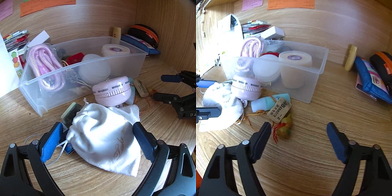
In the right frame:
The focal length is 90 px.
[request] How do the pale blue tube located at x=270, y=102 and the small gourd charm located at x=285, y=128 compare, which is closer to the camera? Use a full sentence.
[reply] The nearer to the camera, of the pale blue tube located at x=270, y=102 and the small gourd charm located at x=285, y=128, is the small gourd charm.
[request] How far into the scene is the eraser located at x=279, y=109, counting from the camera, in inches? Use a full sentence.
[reply] The z-distance from the camera to the eraser located at x=279, y=109 is 5.8 in.
[request] Quick check: width of the eraser located at x=279, y=109, in inches? Use a full sentence.
[reply] In reality, the eraser located at x=279, y=109 is 1.0 in wide.
[request] Roughly how long would you say the eraser located at x=279, y=109 is, in inches? Use a full sentence.
[reply] The real-world length of the eraser located at x=279, y=109 comes to approximately 1.6 in.
